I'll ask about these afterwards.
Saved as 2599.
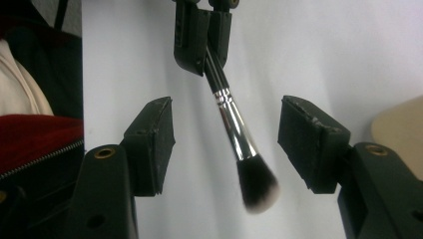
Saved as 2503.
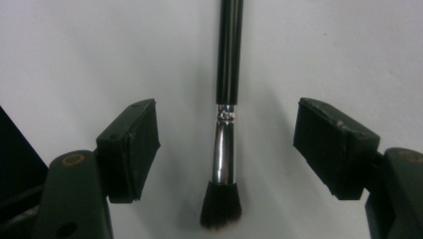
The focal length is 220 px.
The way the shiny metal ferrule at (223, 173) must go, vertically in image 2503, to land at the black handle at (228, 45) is up.
